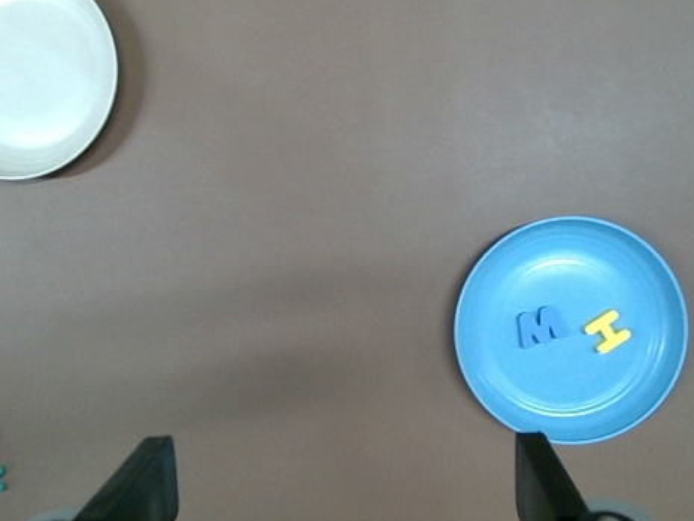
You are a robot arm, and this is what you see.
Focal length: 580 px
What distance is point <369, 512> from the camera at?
Approximately 54.8 cm.

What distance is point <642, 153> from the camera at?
Approximately 48.7 cm.

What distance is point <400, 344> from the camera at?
Approximately 52.9 cm.

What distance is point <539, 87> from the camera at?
Approximately 49.3 cm.

